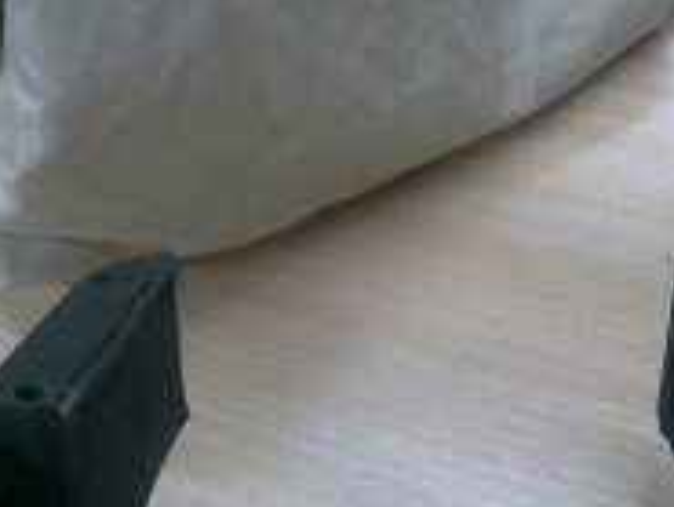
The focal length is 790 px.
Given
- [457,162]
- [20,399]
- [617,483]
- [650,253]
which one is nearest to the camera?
[20,399]

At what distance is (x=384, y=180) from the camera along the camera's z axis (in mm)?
156

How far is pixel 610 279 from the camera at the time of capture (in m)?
0.135

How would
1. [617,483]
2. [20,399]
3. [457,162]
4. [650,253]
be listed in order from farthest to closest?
[457,162]
[650,253]
[617,483]
[20,399]

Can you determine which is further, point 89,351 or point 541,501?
point 541,501

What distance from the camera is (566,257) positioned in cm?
14.0

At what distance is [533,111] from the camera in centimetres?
16.0

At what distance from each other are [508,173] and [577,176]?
0.013m

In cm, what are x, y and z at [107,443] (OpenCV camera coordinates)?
(-2.1, 1.7, 7.3)

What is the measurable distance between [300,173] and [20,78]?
50 mm

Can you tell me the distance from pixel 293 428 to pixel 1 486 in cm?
6.6

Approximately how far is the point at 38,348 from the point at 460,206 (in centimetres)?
9.4

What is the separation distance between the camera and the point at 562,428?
4.74 inches

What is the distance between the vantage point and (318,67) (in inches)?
5.44

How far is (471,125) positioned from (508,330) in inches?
1.74

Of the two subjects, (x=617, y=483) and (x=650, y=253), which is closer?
(x=617, y=483)

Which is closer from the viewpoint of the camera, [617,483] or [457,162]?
[617,483]

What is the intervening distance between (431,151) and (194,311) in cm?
5.5

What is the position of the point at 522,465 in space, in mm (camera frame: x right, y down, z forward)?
(28, 32, 118)

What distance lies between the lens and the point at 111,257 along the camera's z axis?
0.510ft

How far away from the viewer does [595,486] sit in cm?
11.4

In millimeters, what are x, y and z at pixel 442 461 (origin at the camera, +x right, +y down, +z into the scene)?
(16, 32, 121)

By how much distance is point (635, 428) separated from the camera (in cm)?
11.8
